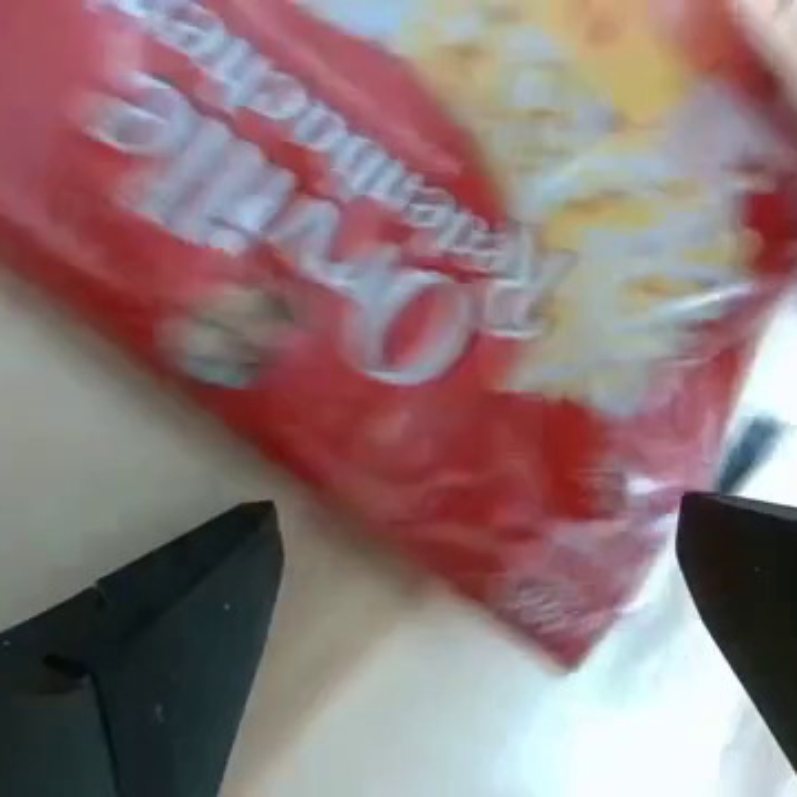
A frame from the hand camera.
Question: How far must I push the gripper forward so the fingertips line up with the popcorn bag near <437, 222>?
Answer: 2.0cm

